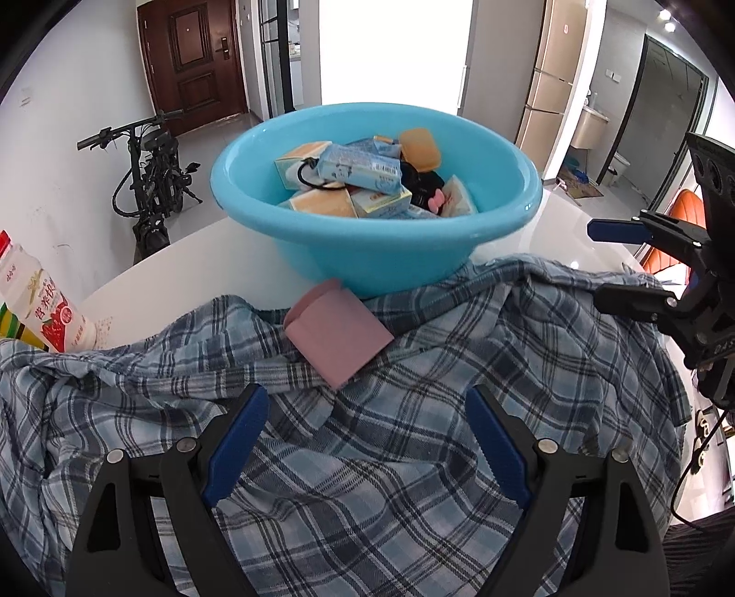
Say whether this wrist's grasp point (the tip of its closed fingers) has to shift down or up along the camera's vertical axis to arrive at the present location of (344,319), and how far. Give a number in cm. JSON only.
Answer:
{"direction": "up", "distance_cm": 2.8}

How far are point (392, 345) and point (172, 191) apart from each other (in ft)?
5.578

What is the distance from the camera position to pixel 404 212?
279 mm

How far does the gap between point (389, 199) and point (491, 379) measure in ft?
0.619

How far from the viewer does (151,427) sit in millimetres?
163

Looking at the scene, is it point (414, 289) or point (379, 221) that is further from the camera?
point (414, 289)

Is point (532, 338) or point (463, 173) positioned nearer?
point (532, 338)

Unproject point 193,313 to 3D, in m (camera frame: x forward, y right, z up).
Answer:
(0.234, -0.167, -0.003)

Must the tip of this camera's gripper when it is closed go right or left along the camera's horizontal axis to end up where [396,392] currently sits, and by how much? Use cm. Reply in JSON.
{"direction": "right", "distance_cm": 2.2}

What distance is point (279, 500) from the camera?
5.78 inches

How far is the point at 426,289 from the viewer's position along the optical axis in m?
0.237

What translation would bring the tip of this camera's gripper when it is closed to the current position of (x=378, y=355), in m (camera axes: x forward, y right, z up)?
(0.078, 0.008, 0.001)

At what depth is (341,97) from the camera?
44.81 inches

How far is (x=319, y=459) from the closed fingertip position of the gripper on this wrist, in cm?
6.9

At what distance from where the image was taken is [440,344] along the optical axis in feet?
0.700

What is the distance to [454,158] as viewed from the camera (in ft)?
1.023

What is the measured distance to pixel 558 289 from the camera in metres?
0.234

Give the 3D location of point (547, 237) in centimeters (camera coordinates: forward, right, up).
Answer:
(34.5, 26.6, 10.7)

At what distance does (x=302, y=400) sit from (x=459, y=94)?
1.997 meters

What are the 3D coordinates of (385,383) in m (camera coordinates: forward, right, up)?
(0.200, 0.013, -0.054)

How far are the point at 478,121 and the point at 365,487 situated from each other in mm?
1940

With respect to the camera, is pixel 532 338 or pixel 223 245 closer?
pixel 532 338

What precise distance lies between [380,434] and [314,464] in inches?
2.31

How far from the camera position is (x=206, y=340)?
0.210 meters

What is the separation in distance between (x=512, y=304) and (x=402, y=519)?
0.676ft

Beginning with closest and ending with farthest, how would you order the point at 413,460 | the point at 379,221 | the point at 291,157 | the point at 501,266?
the point at 379,221
the point at 413,460
the point at 501,266
the point at 291,157

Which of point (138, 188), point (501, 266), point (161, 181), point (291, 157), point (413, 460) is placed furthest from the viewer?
point (161, 181)
